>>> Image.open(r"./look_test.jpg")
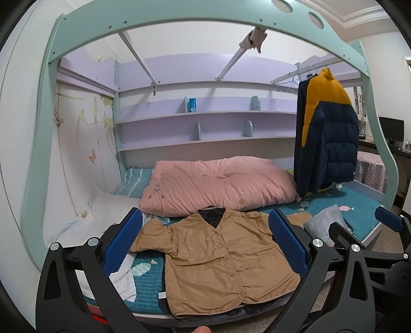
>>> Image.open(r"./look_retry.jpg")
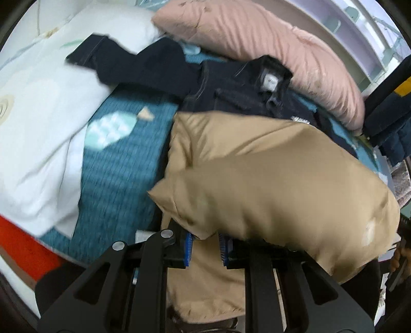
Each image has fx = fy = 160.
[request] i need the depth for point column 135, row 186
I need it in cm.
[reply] 18.3 cm.
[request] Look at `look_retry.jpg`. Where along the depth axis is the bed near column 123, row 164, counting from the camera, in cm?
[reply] 19.4 cm.
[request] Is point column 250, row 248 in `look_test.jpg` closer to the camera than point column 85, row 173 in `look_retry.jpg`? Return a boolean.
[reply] False
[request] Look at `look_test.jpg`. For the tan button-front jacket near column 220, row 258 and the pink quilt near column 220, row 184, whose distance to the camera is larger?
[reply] The pink quilt.
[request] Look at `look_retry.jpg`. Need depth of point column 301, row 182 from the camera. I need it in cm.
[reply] 6.5 cm.
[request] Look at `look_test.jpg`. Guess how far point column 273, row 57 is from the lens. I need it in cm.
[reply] 128.3 cm.
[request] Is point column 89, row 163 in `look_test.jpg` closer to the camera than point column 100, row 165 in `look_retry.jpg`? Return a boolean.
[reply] False
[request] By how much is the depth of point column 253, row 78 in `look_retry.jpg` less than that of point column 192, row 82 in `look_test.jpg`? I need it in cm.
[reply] 91.6 cm.
